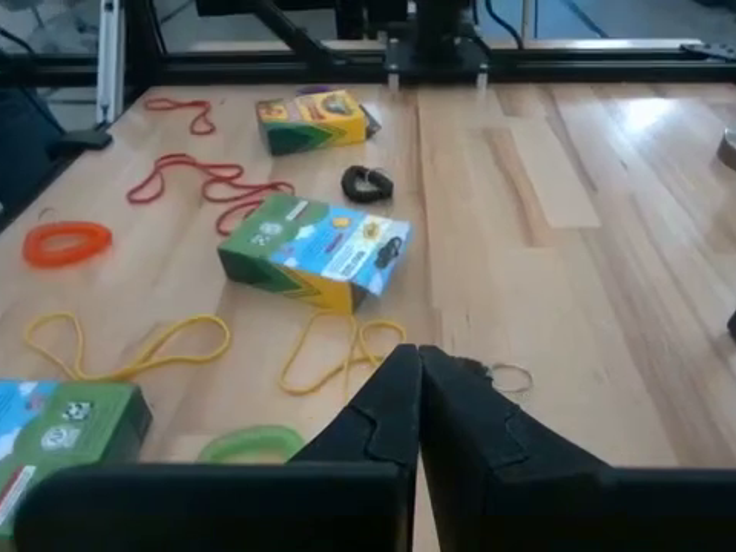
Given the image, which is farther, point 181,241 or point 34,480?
point 181,241

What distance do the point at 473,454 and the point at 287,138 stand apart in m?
0.445

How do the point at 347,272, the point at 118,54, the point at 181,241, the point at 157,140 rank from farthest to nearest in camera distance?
1. the point at 118,54
2. the point at 157,140
3. the point at 181,241
4. the point at 347,272

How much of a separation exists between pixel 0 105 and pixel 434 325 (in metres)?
0.715

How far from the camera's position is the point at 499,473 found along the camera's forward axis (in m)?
0.057

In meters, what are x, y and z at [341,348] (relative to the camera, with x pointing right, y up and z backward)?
(-0.016, -0.043, -0.291)

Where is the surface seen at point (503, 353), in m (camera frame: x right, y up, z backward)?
(0.078, -0.045, -0.284)

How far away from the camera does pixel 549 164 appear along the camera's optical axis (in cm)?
45.1

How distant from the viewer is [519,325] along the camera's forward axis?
300 millimetres

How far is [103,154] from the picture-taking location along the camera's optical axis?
49.0 centimetres

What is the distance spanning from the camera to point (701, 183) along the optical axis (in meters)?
0.420

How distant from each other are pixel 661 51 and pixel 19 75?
32.42 inches

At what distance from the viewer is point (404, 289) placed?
0.329 meters

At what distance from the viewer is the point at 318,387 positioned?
0.885ft

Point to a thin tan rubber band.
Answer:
(505, 376)

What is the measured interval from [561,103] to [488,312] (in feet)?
1.183

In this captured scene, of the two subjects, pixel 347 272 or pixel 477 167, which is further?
pixel 477 167

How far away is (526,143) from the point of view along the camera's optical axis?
1.588 feet
